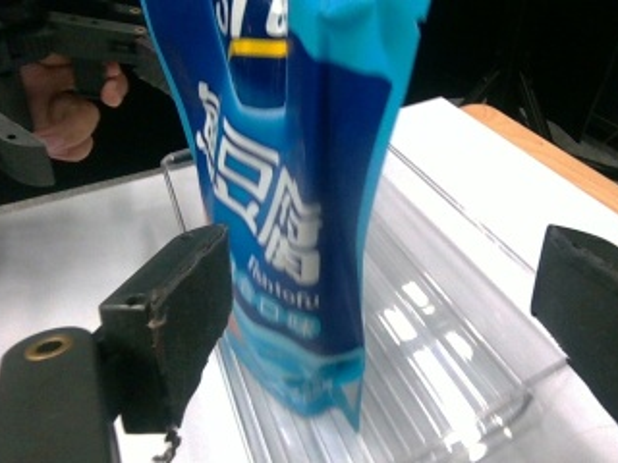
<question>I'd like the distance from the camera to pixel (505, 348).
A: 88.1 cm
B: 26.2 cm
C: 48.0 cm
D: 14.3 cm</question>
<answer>B</answer>
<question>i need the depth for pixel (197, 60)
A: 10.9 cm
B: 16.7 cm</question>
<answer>B</answer>
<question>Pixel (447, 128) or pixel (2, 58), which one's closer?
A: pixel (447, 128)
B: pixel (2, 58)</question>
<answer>B</answer>
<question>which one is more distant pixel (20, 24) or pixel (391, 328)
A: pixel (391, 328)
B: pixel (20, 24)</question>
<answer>A</answer>
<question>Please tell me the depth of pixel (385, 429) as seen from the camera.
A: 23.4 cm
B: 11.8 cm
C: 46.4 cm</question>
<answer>A</answer>
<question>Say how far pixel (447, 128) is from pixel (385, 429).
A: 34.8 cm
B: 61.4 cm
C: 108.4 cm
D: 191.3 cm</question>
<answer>A</answer>
